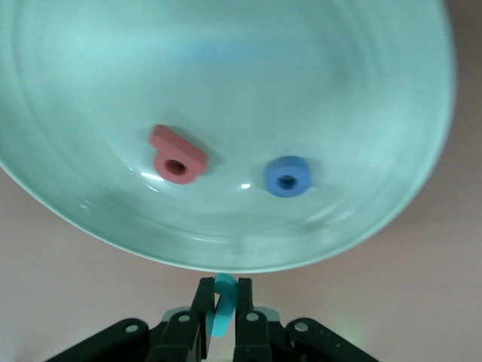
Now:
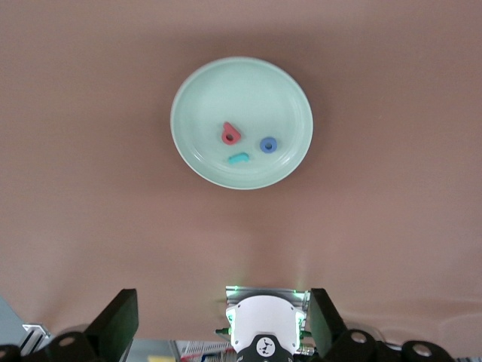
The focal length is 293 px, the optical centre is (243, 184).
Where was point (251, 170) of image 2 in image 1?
[250, 229]
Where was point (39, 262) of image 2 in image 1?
out of view
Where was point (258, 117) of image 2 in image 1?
[251, 106]
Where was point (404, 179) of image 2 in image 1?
out of view
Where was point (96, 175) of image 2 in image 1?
out of view
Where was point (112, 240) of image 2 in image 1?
[45, 308]
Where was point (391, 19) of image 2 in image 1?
out of view
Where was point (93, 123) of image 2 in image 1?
out of view
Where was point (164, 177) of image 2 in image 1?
[75, 236]
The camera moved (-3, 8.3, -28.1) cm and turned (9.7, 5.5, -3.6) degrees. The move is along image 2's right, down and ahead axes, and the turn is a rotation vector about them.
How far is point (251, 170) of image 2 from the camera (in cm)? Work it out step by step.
In image 1: (250, 229)
Lens distortion: small
Without the rotation = (250, 229) rotated by (-9.7, -5.5, 3.6) degrees = (217, 281)
Shift in y = 281 - 170 = 111 px
Pixels from centre = 281 - 184 = 97 px
Depth = (focal length * move down - pixels from centre * move ahead) / shift = (293 * 8.3 - 97 * (-28.1)) / 111 = (2431.9 - (-2725.7)) / 111 = 5157.6 / 111 = 46.5 cm
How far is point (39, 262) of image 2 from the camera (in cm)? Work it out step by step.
In image 1: out of view, so can't triangulate
Depth by eye ~ 65.2 cm
